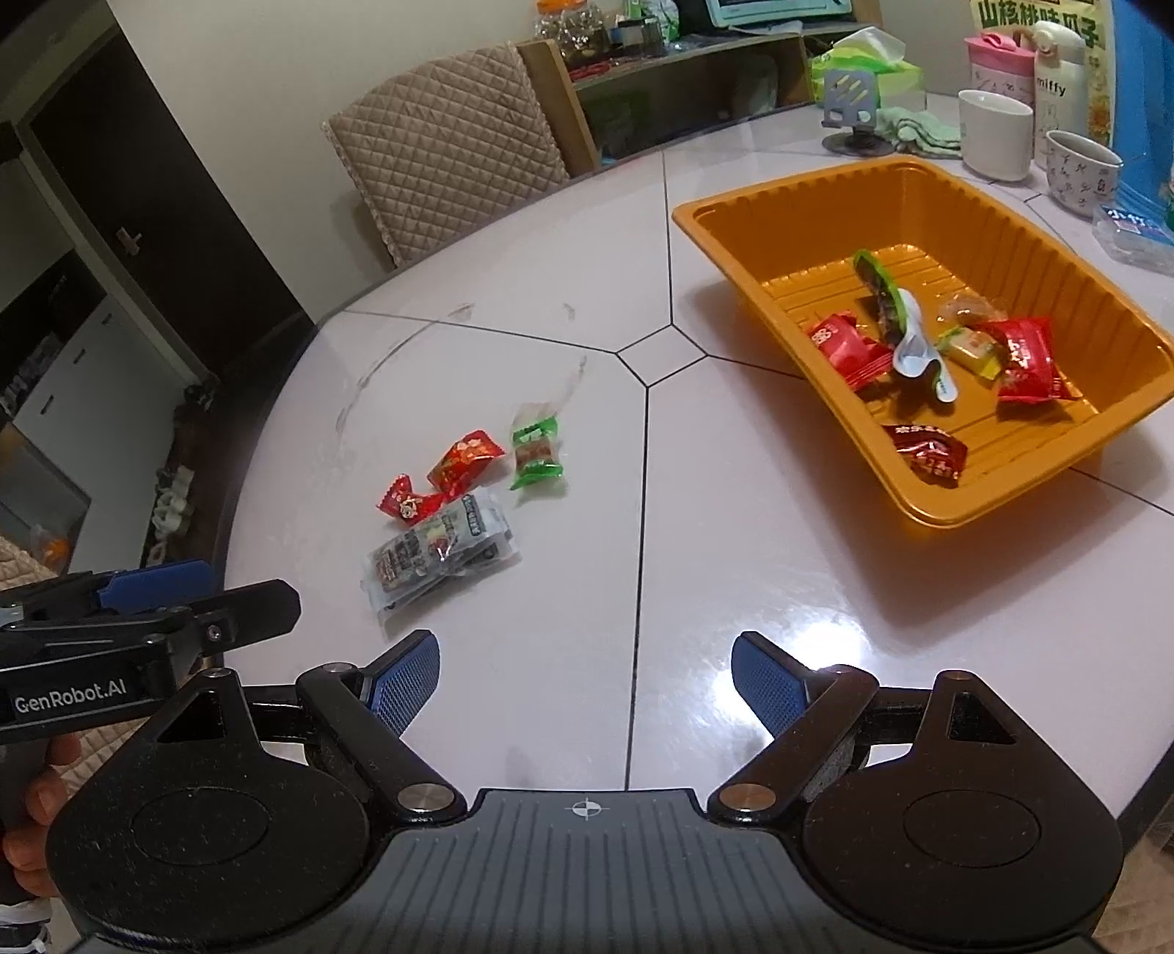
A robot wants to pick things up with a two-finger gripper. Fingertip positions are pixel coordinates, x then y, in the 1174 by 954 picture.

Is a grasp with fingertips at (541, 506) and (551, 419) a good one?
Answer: Yes

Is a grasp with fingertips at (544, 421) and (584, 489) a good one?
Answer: Yes

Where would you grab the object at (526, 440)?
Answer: [[539, 517], [543, 413]]

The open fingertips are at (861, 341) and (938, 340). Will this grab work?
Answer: Yes

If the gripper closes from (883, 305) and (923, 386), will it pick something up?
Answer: No

